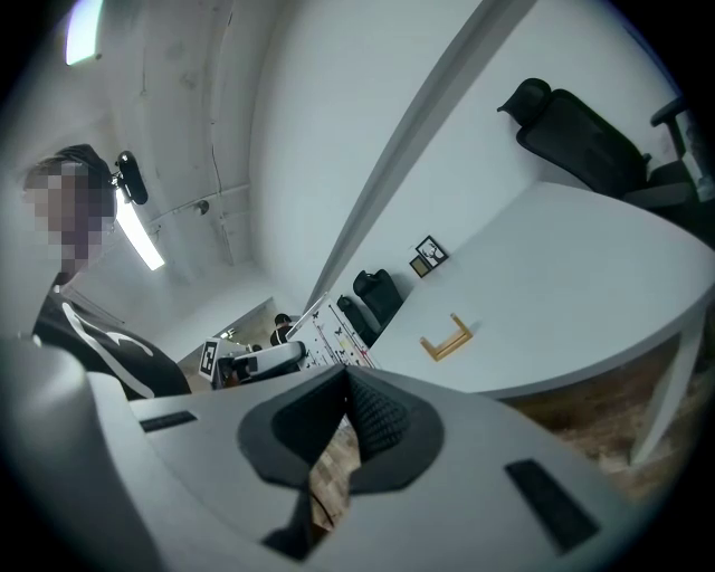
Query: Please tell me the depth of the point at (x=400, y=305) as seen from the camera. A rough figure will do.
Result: 132 centimetres
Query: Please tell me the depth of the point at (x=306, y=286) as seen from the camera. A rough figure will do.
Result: 229 centimetres
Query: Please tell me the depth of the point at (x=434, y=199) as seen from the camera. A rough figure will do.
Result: 93 centimetres
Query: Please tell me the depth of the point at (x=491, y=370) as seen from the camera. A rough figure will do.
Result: 20 centimetres
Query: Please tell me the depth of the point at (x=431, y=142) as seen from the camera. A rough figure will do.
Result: 75 centimetres
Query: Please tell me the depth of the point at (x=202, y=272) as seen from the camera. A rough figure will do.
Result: 256 centimetres
